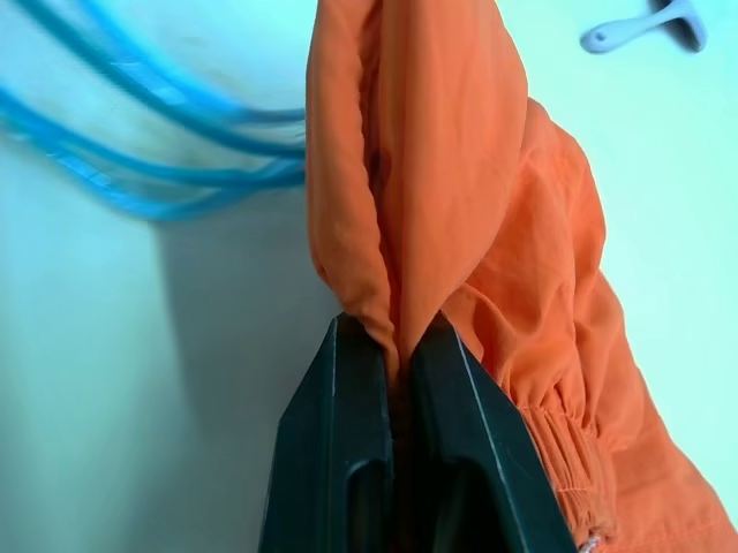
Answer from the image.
[request] The surface at (467, 350) — depth (cm)? Leave out the unit.
[reply] 6.9
[request] Estimate the camera's range to the surface at (401, 91). I need it in cm. Leave out the unit.
[reply] 7.3
[request] How far is it from the surface at (373, 302) over to the surface at (305, 410) (cm)? Leave out the unit.
[reply] 1.9
[request] Give me the range from the camera to the surface at (373, 302). I need it in cm. Leave out the unit.
[reply] 6.9
[request] Of the surface at (489, 145) and the surface at (305, 410), which one is farther from the camera?
[reply] surface at (489, 145)
[request] Calculate the distance from the surface at (376, 197) to the surface at (401, 91). I need it in cm. Leave out the unit.
[reply] 1.7
[request] Estimate the distance between the camera and the surface at (376, 197). I need it in cm. Leave out the unit.
[reply] 7.6
